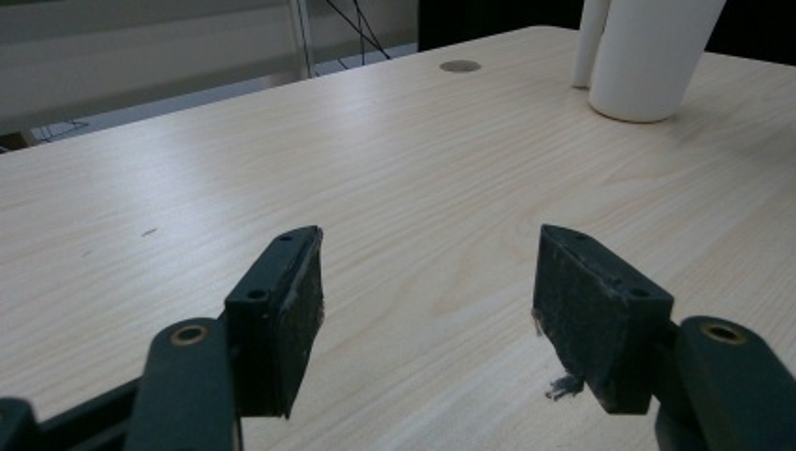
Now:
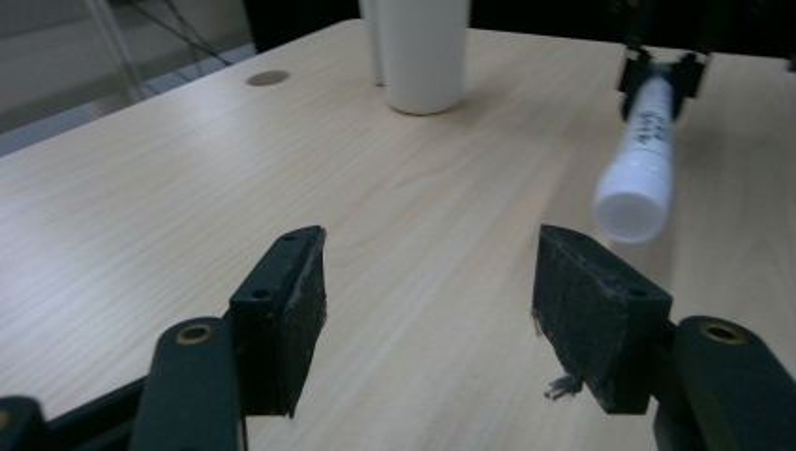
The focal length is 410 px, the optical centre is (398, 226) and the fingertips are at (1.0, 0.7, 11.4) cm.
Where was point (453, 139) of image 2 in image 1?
[667, 150]
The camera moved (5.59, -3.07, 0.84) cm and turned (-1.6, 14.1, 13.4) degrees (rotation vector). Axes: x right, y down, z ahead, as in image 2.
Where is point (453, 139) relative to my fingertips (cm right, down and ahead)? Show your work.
Same point in image 1: (667, 150)
Lens distortion: small
Without the rotation = (667, 150) rotated by (1.6, -14.1, -13.4) degrees = (520, 104)
Disparity in x = 520 - 453 = 67 px
Pixels from centre = 520 - 398 = 122 px
Depth = (focal length * move right - pixels from centre * move ahead) / disparity = (410 * 5.59 - 122 * 0.84) / 67 = (2291.9 - 102.48) / 67 = 2189.42 / 67 = 32.7 cm
Right of the camera = (x - centre x) * depth / focal length = (453 - 398) * 32.7 / 410 = 4.4 cm
Down from the camera = (y - centre y) * depth / focal length = (139 - 226) * 32.7 / 410 = -6.9 cm
From the fingertips = (right, down, depth) - fingertips = (4.4, -6.9, 32.7) - (1.0, 0.7, 11.4) = (3.4, -7.6, 21.3) cm
Between the fingers? no
